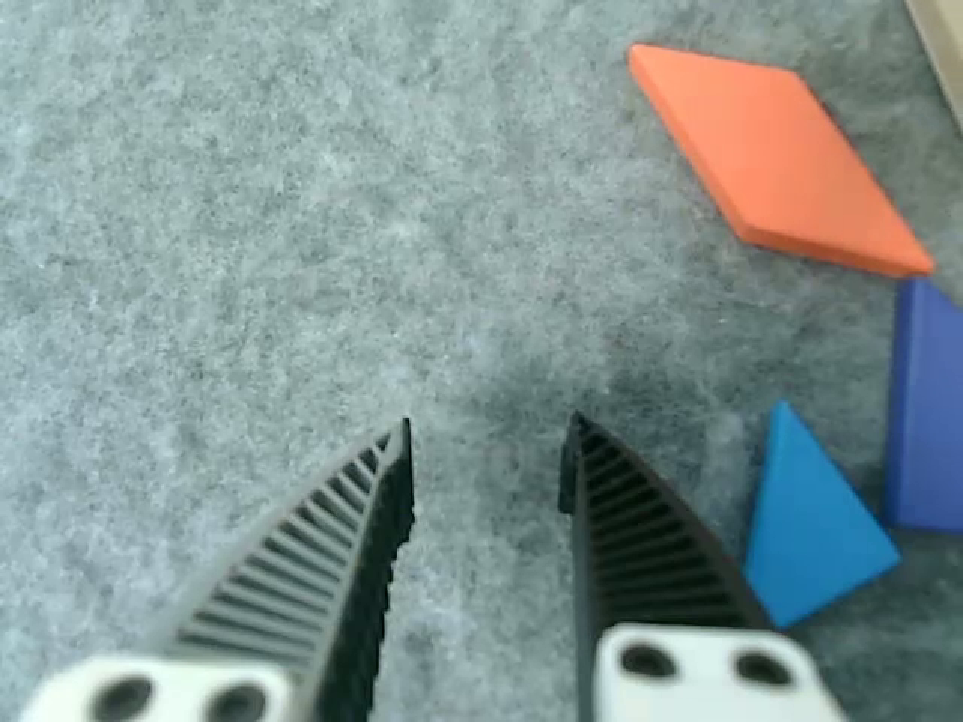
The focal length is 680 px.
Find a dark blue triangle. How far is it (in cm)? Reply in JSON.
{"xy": [924, 450], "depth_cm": 12.3}
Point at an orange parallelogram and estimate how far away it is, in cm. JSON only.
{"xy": [793, 188], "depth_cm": 13.4}
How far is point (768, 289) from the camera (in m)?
0.142
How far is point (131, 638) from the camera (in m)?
0.163
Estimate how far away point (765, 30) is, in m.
0.149
